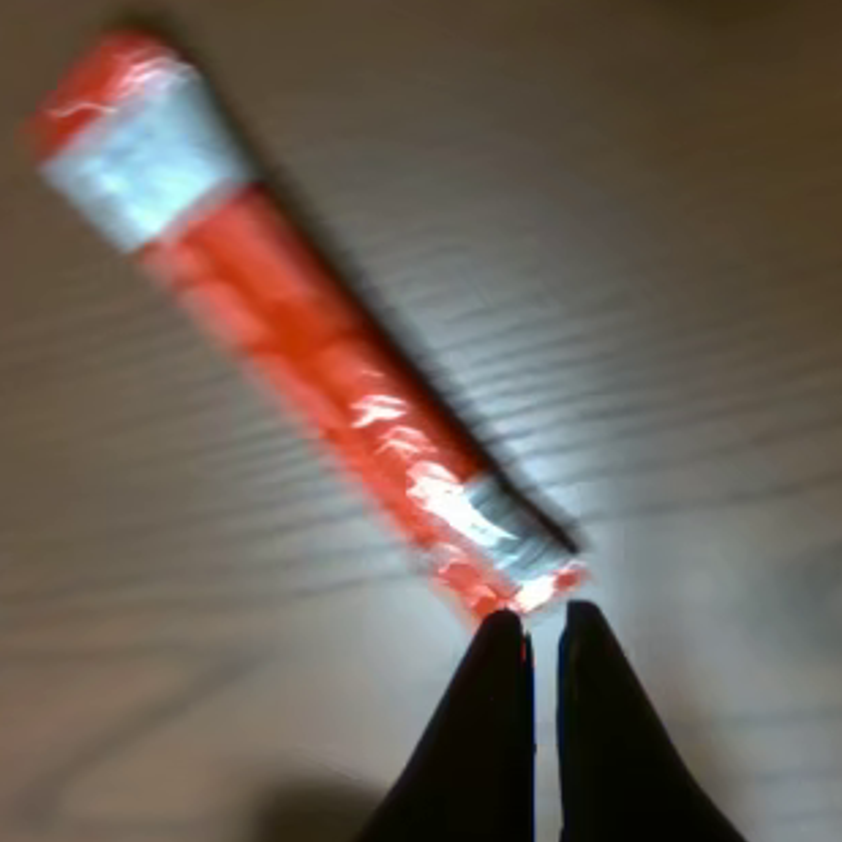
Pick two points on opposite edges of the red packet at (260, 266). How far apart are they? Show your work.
Actual span: about 16.3 cm
Endpoints: (71, 72), (572, 587)
Span in pixels = sqrt((572 - 71)^2 + (587 - 72)^2) = 718 px
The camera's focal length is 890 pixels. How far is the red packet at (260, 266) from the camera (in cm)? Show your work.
Depth = focal length * actual span / span in pixels = 890 * 16.3 / 718 = 20.2 cm
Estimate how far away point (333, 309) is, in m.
0.198
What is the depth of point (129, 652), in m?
0.241
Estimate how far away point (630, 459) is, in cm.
21.0
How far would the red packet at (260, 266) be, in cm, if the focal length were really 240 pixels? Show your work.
Depth = focal length * actual span / span in pixels = 240 * 16.3 / 718 = 5.4 cm
